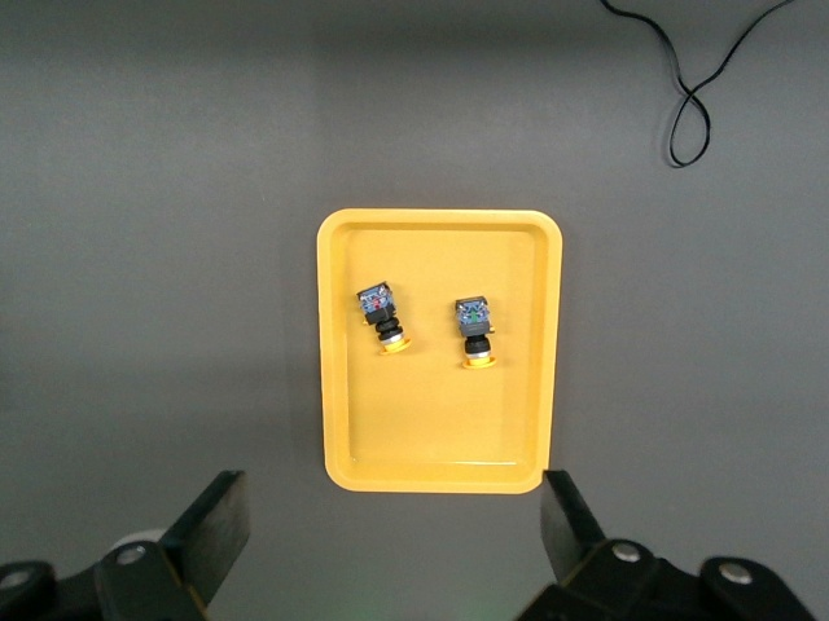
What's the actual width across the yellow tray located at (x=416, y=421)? About 265 mm
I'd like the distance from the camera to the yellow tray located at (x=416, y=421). About 612 mm
